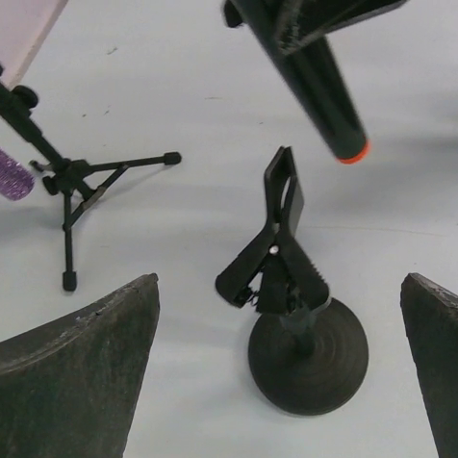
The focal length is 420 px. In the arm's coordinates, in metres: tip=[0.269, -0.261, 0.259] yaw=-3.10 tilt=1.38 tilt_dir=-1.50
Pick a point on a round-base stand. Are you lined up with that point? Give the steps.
Round-base stand: pixel (307, 384)
Where the gripper would land, going straight down: (294, 320)
Error right in the picture ≈ -0.011 m (measured in the arm's xy plane; from this camera angle, the point appears right of the landing spot)
Error up in the picture ≈ 0.002 m
Picture right, in the arm's axes = (cos(yaw), sin(yaw)) = (cos(-3.10), sin(-3.10)) = (-0.999, -0.042)
Picture up, in the arm's axes = (-sin(yaw), cos(yaw)) = (0.042, -0.999)
Move = error right · picture right + error up · picture up = -0.011 · (-0.999, -0.042) + 0.002 · (0.042, -0.999) = (0.011, -0.002) m
Goal = tip + move = (0.269, -0.261) + (0.011, -0.002) = (0.280, -0.263) m
Length of the move = √(0.011² + (-0.002)²) = 0.011 m
Lined up (within 0.02 m)? 0.011 < 0.02, so yes
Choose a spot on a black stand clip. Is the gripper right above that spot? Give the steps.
Black stand clip: pixel (307, 355)
Where the gripper would land, going straight down: (294, 320)
Error right in the picture ≈ -0.011 m (measured in the arm's xy plane; from this camera angle, the point appears right of the landing spot)
Error up in the picture ≈ 0.026 m (measured in the arm's xy plane; from this camera angle, the point appears below the landing spot)
Picture right, in the arm's axes = (cos(yaw), sin(yaw)) = (cos(-3.10), sin(-3.10)) = (-0.999, -0.042)
Picture up, in the arm's axes = (-sin(yaw), cos(yaw)) = (0.042, -0.999)
Move = error right · picture right + error up · picture up = -0.011 · (-0.999, -0.042) + 0.026 · (0.042, -0.999) = (0.012, -0.026) m
Goal = tip + move = (0.269, -0.261) + (0.012, -0.026) = (0.281, -0.287) m
Length of the move = √(0.012² + (-0.026)²) = 0.029 m
Lined up (within 0.02 m)? 0.029 ≥ 0.02, so no
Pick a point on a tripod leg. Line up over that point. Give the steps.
Tripod leg: pixel (69, 276)
Where the gripper would land, going straight down: (294, 320)
Error right in the picture ≈ -0.260 m
Error up in the picture ≈ 0.115 m
Picture right, in the arm's axes = (cos(yaw), sin(yaw)) = (cos(-3.10), sin(-3.10)) = (-0.999, -0.042)
Picture up, in the arm's axes = (-sin(yaw), cos(yaw)) = (0.042, -0.999)
Move = error right · picture right + error up · picture up = -0.260 · (-0.999, -0.042) + 0.115 · (0.042, -0.999) = (0.265, -0.104) m
Goal = tip + move = (0.269, -0.261) + (0.265, -0.104) = (0.534, -0.365) m
Length of the move = √(0.265² + (-0.104)²) = 0.285 m
Lined up already (within 0.02 m)? 0.285 ≥ 0.02, so no
